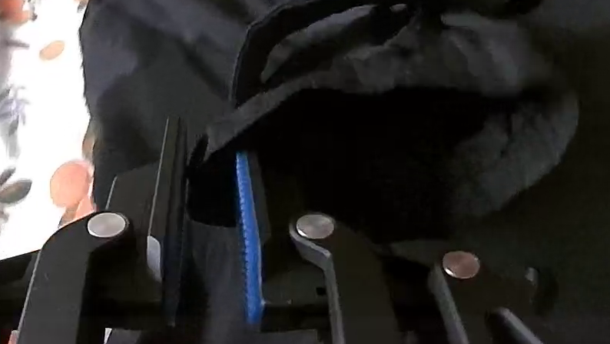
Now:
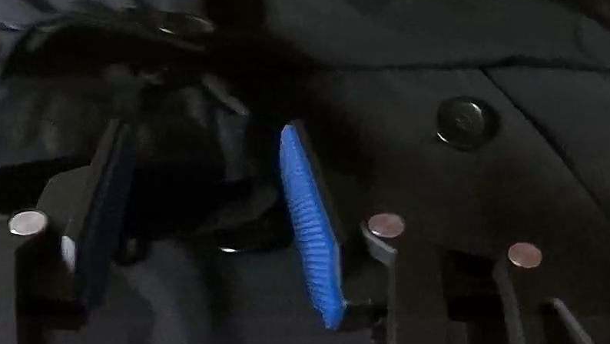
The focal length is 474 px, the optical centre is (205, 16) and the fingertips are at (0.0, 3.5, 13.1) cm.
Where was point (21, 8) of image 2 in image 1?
[232, 26]
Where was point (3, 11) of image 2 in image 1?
[210, 26]
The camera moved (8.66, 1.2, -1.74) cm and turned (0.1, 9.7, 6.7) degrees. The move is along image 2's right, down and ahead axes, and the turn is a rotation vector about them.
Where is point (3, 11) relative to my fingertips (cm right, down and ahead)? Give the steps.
Same point in image 1: (210, 26)
Lens distortion: too large to triangulate
Depth by eye ~ 27.5 cm
Right of the camera ~ -12.5 cm
Down from the camera ~ -0.3 cm
From the fingertips = (right, down, depth) - fingertips = (-12.5, -0.3, 27.5) - (0.0, 3.5, 13.1) = (-12.5, -3.8, 14.4) cm
Between the fingers? no
